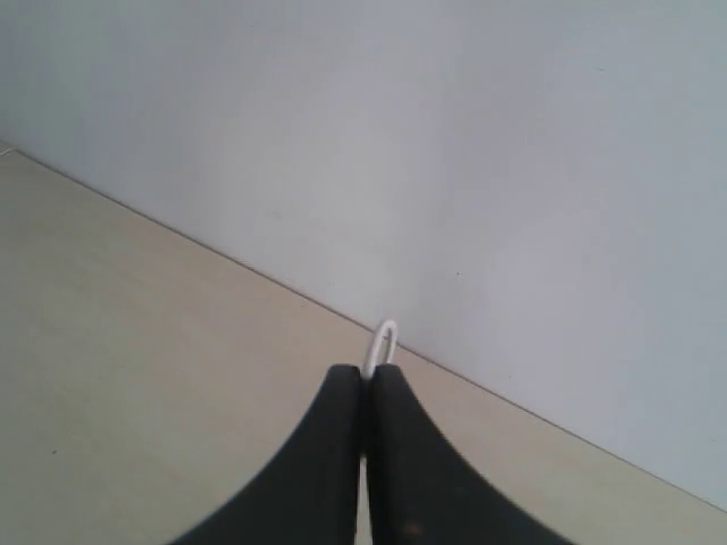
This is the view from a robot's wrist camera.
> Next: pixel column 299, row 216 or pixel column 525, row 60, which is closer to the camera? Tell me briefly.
That's pixel column 525, row 60.
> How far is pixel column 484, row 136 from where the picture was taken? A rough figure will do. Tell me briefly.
I'd say 47cm.
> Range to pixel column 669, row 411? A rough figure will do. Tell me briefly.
Maybe 55cm.
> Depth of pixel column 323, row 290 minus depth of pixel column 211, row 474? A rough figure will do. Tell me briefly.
The gap is 15cm.
